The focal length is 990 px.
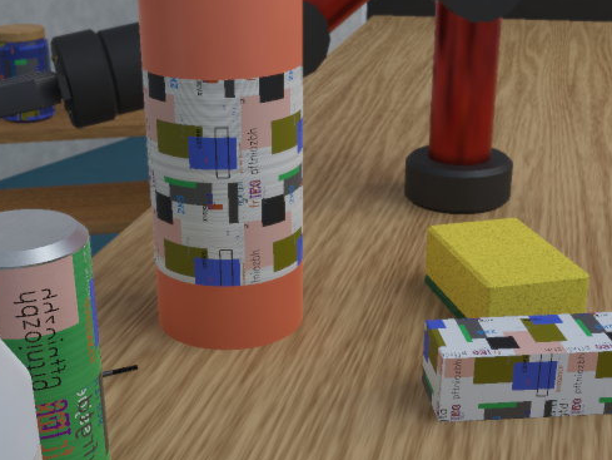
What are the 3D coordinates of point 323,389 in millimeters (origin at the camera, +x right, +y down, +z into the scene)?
(9, 84, 520)

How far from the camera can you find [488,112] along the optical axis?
0.76m

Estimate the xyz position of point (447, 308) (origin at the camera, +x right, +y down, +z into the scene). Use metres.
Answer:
(0.087, 0.049, 0.611)

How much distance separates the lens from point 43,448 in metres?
0.37

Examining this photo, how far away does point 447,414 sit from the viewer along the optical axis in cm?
48.7

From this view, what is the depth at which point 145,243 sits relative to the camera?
71.3 cm

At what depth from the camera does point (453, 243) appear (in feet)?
1.98

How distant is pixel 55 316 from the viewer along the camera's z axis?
1.170 feet

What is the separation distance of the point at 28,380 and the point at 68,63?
48.5 cm

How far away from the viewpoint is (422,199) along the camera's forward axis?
30.45 inches

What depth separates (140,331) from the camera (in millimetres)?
582

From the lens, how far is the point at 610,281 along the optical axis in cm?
65.0

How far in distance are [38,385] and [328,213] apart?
43.1cm

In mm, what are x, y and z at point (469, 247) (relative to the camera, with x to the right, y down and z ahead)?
(99, 11, 599)
